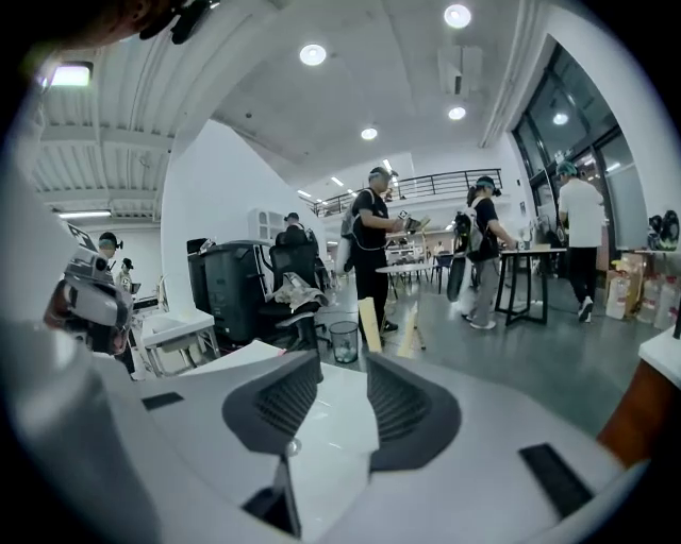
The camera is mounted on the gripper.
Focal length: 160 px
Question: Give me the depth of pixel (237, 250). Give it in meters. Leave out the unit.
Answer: 1.29

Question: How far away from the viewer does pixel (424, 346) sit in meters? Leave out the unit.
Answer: 1.19

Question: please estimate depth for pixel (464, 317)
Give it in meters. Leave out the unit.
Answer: 1.54

